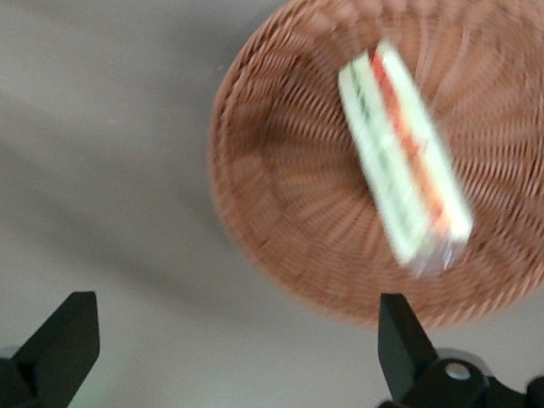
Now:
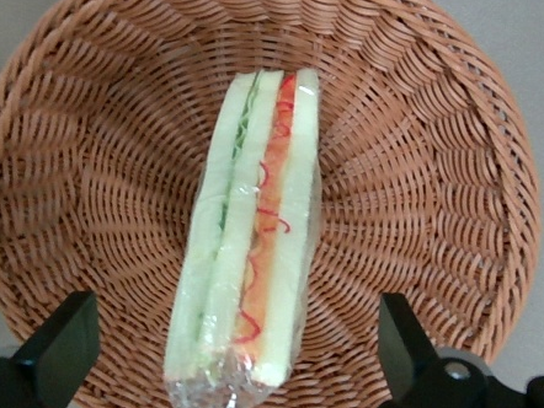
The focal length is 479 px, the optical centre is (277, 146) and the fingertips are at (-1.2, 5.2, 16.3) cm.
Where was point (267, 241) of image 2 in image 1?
[417, 159]
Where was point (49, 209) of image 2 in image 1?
[270, 217]
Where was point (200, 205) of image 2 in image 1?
[365, 162]
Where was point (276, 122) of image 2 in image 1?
[381, 88]
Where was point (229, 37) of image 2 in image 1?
[319, 52]
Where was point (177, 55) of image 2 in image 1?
[294, 81]
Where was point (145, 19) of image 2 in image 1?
[269, 71]
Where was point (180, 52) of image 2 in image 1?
[294, 78]
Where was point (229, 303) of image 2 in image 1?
[416, 203]
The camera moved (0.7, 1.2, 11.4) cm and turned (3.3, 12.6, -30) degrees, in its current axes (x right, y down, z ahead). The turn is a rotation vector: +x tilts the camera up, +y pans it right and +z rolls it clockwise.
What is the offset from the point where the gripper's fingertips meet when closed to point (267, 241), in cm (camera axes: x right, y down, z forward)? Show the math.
Match in image 1: (417, 159)
Lens distortion: small
Without the rotation = (417, 159) rotated by (-3.3, -12.6, 30) degrees = (282, 225)
Parallax in y = 225 − 241 = -16 px
Pixels from centre = 225 − 146 = 79 px
Depth = (focal length × move down − pixels from centre × move ahead) ÷ parallax = (479 × 1.2 − 79 × 11.4) ÷ (-16) = (574.8 − 900.6) ÷ (-16) = -325.8 ÷ (-16) = 20.4 cm
Right of the camera = (x − centre x) × depth ÷ focal length = (267 − 277) × 20.4 ÷ 479 = -0.4 cm
Down from the camera = (y − centre y) × depth ÷ focal length = (241 − 146) × 20.4 ÷ 479 = 4.0 cm
Offset = (right, down, depth) − fingertips = (-0.4, 4.0, 20.4) − (-1.2, 5.2, 16.3) = (0.8, -1.2, 4.1) cm
Between the fingers? no
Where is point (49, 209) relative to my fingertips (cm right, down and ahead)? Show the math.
Match in image 1: (270, 217)
Lens distortion: small
Without the rotation = (270, 217) rotated by (-3.3, -12.6, 30) degrees = (123, 206)
Parallax in x = 123 − 49 = 74 px
Pixels from centre = 123 − 277 = -154 px
Depth = (focal length × move right − pixels from centre × move ahead) ÷ parallax = (479 × 0.7 − (-154) × 11.4) ÷ 74 = (335.3 − (-1755.6)) ÷ 74 = 2090.9 ÷ 74 = 28.3 cm
Right of the camera = (x − centre x) × depth ÷ focal length = (49 − 277) × 28.3 ÷ 479 = -13.5 cm
Down from the camera = (y − centre y) × depth ÷ focal length = (209 − 146) × 28.3 ÷ 479 = 3.7 cm
Offset = (right, down, depth) − fingertips = (-13.5, 3.7, 28.3) − (-1.2, 5.2, 16.3) = (-12.3, -1.5, 12.0) cm
Between the fingers? no
